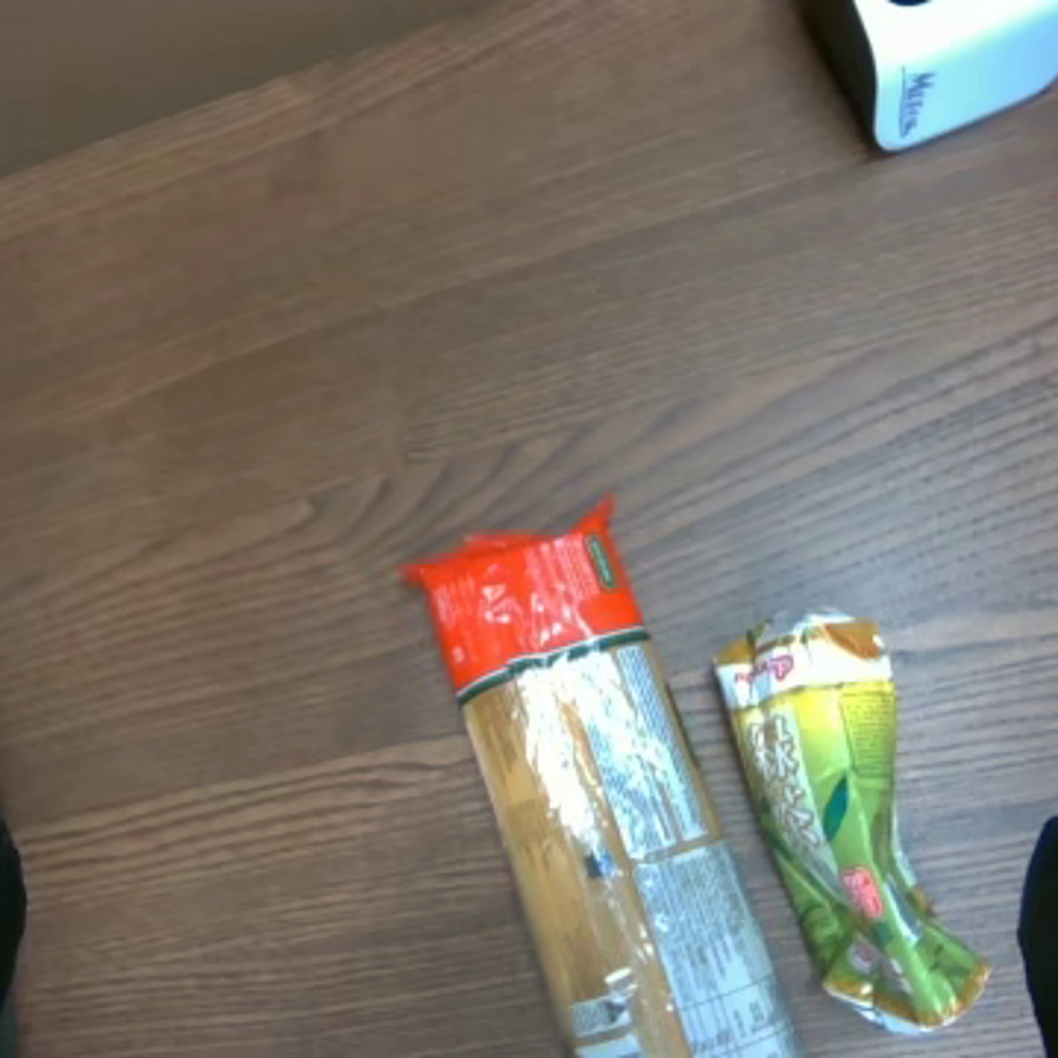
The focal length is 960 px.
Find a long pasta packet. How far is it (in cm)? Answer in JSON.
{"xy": [642, 927], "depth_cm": 33.5}
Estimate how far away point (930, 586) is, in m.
0.383
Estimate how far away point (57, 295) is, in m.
0.530
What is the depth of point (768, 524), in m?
0.404
